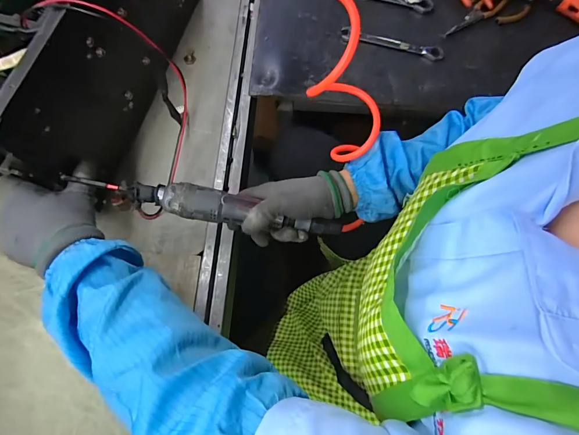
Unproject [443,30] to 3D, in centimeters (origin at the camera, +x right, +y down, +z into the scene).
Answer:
(27.0, -32.7, 59.8)

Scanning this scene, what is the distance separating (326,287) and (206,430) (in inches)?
14.93

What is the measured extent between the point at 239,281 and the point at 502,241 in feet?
1.999

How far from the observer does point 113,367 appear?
26.8cm

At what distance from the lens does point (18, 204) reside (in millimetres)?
349

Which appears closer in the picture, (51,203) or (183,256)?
(51,203)

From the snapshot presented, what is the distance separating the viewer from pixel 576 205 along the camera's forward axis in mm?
188

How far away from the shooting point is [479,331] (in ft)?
0.612

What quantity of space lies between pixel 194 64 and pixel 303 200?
0.355 meters

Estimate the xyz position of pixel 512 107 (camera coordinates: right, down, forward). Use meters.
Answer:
(0.185, -0.091, 0.284)

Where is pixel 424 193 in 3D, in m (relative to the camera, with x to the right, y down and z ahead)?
(0.124, -0.022, 0.315)

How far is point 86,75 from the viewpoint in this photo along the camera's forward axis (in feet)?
1.574

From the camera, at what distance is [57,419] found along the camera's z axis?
419 mm

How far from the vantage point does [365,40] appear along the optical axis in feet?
1.934

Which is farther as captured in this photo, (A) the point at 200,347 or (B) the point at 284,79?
(B) the point at 284,79

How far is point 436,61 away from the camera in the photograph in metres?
0.575

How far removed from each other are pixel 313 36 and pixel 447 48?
23.1 centimetres

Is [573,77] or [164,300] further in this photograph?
[164,300]

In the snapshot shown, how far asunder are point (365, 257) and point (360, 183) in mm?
159

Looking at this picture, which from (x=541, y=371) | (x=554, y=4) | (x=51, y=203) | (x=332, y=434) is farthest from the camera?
(x=554, y=4)

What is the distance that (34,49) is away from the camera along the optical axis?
337 millimetres

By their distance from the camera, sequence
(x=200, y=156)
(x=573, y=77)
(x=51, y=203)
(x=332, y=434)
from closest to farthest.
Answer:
(x=332, y=434) < (x=573, y=77) < (x=51, y=203) < (x=200, y=156)

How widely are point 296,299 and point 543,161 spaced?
1.893ft
